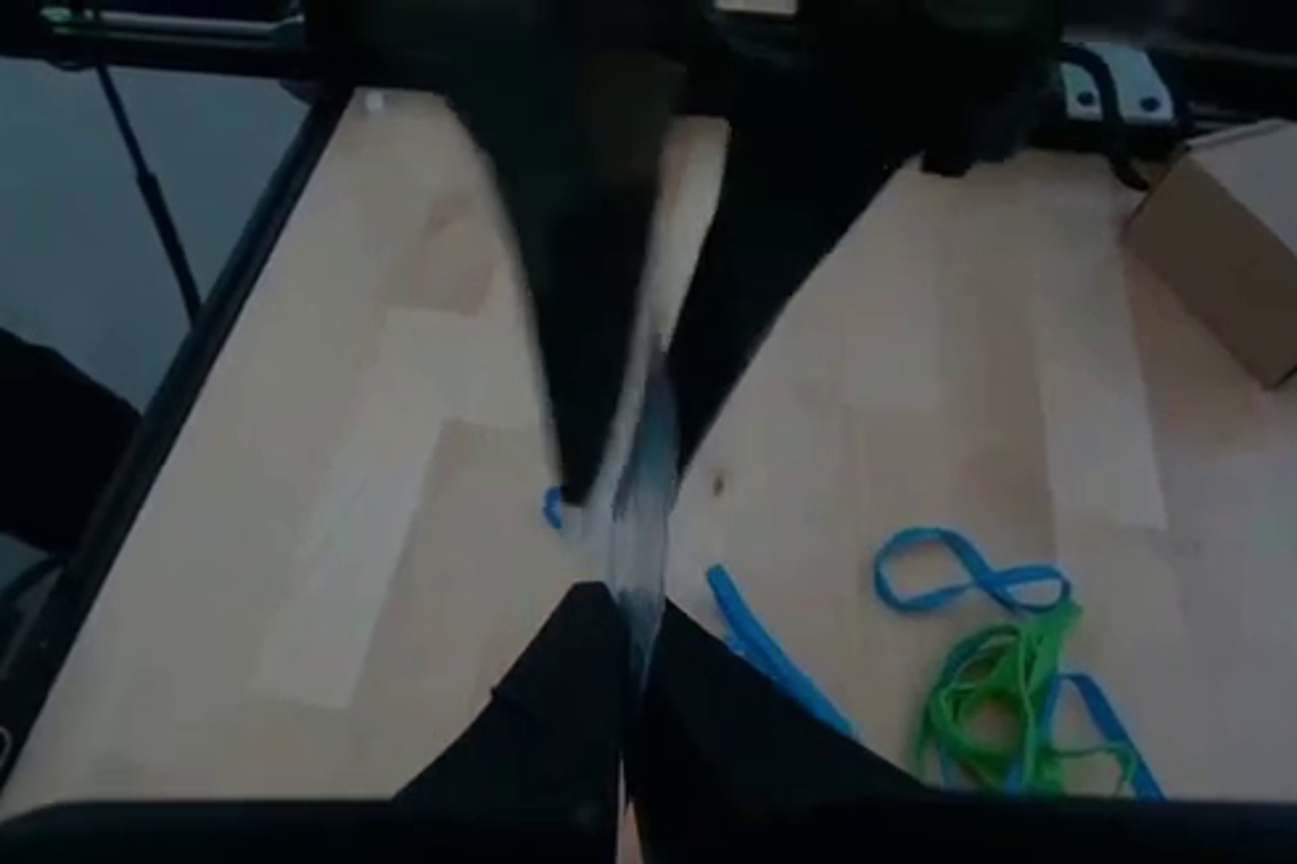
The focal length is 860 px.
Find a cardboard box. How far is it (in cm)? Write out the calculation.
Position in the image: (1242, 233)
Edge pixels: (1242, 128), (1242, 363)
Size in the image = 363 - 128 = 235 px
Physical size: about 10.5 cm
Distance from the camera = focal length * physical size / size in the image = 860 * 10.5 / 235 = 38.4 cm
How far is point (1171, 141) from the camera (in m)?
0.429
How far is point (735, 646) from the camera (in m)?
0.325
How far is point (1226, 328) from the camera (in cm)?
37.9
